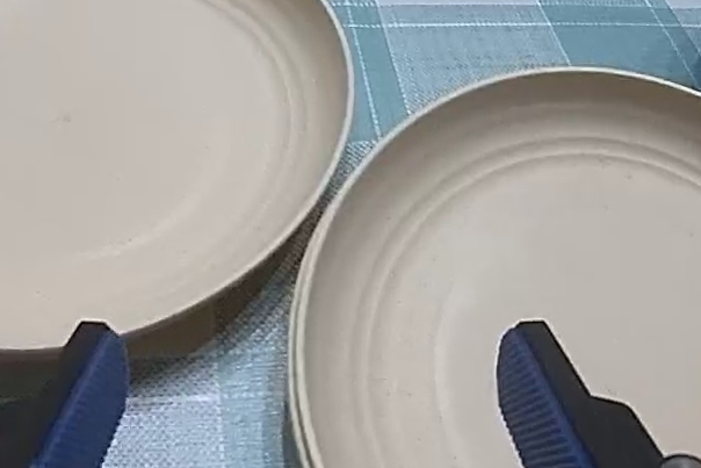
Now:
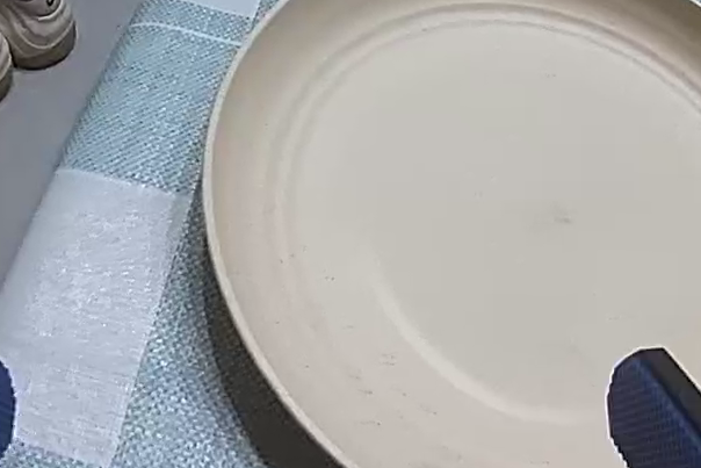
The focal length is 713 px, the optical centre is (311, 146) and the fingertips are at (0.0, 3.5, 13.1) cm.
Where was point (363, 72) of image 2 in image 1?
out of view
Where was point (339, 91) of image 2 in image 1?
out of view
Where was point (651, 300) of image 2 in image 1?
[154, 157]
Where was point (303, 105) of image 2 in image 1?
out of view
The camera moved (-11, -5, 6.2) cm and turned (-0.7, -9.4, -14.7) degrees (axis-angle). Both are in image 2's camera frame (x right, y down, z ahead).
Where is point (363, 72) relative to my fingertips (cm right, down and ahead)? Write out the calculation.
Match in image 1: out of view, so can't triangulate
Estimated depth ≈ 20.9 cm
Right of the camera = (x - centre x) * depth / focal length = (363 - 311) * 20.9 / 713 = 1.5 cm
Down from the camera = (y - centre y) * depth / focal length = (72 - 146) * 20.9 / 713 = -2.2 cm
Offset = (right, down, depth) - fingertips = (1.5, -2.2, 20.9) - (0.0, 3.5, 13.1) = (1.5, -5.7, 7.8) cm
Is that point where the fingertips would close? no
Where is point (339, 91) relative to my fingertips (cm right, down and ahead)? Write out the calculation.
Match in image 1: out of view, so can't triangulate
Estimated depth ≈ 20.4 cm
Right of the camera = (x - centre x) * depth / focal length = (339 - 311) * 20.4 / 713 = 0.8 cm
Down from the camera = (y - centre y) * depth / focal length = (91 - 146) * 20.4 / 713 = -1.6 cm
Offset = (right, down, depth) - fingertips = (0.8, -1.6, 20.4) - (0.0, 3.5, 13.1) = (0.8, -5.1, 7.3) cm
Is that point where the fingertips would close? no
